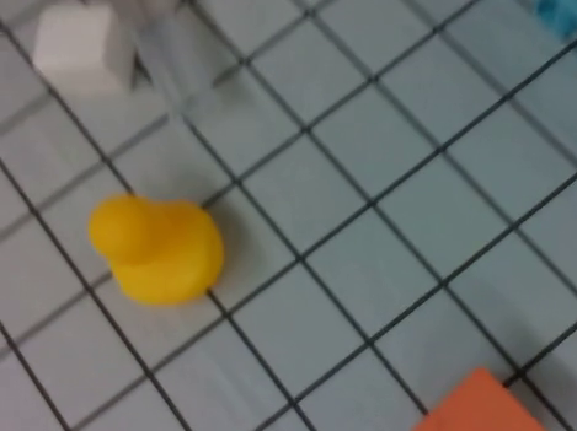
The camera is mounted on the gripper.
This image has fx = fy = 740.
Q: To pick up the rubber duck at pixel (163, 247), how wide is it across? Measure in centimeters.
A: About 5.1 centimeters, judging by the image.
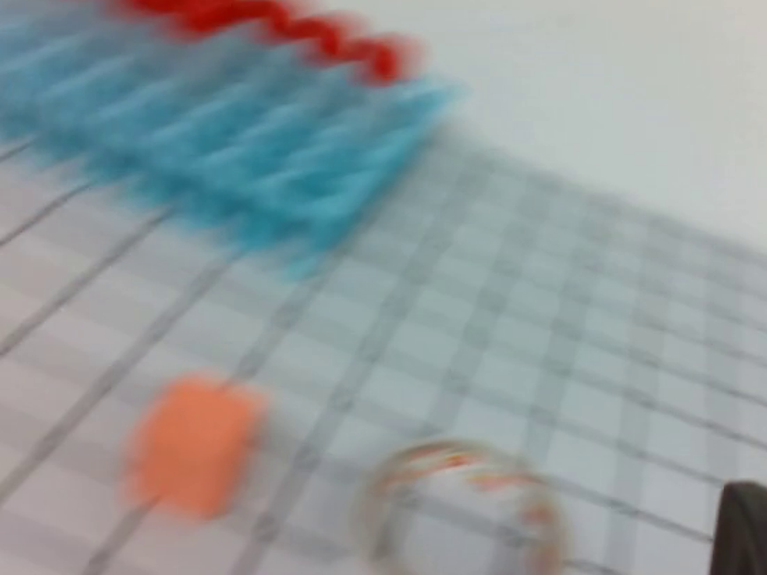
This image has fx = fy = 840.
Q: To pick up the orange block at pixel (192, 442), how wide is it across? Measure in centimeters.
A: About 4.5 centimeters, judging by the image.
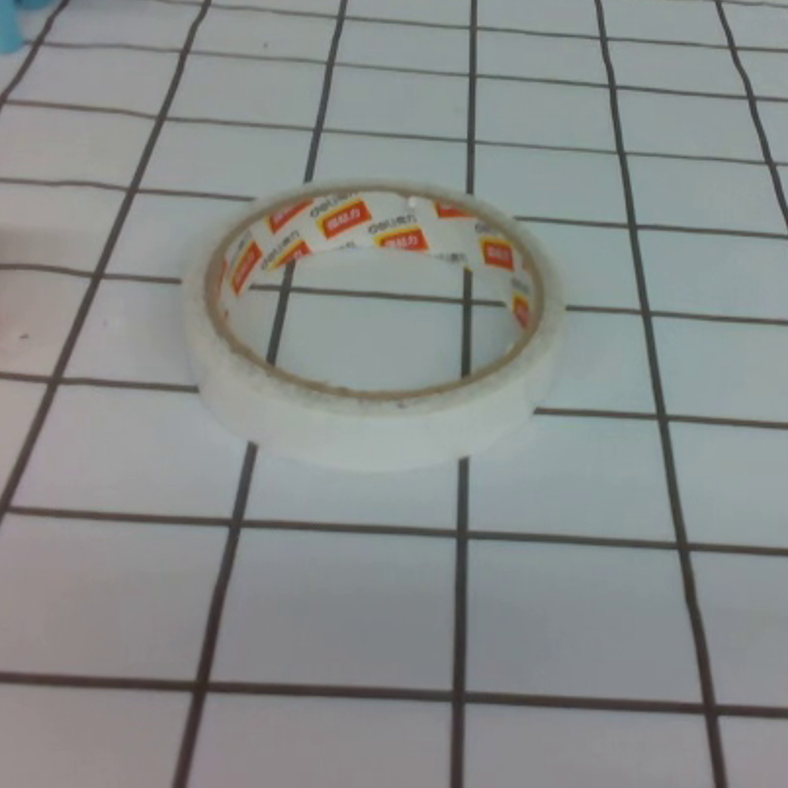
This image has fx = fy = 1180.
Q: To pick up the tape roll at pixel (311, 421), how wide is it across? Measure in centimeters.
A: About 9.2 centimeters, judging by the image.
